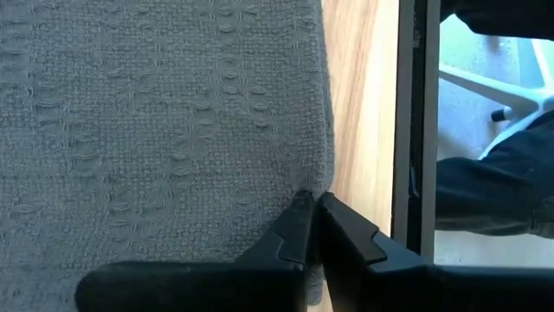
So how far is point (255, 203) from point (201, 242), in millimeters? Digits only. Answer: 25
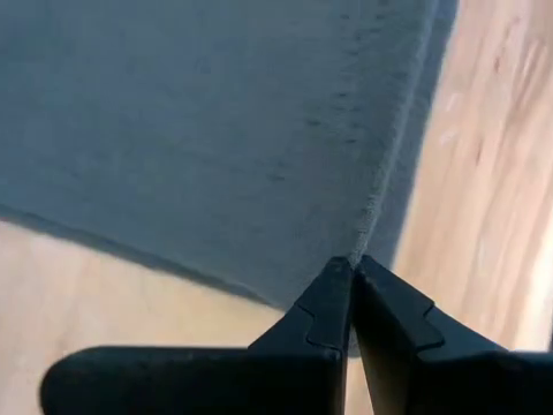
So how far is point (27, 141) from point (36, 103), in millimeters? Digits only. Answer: 17
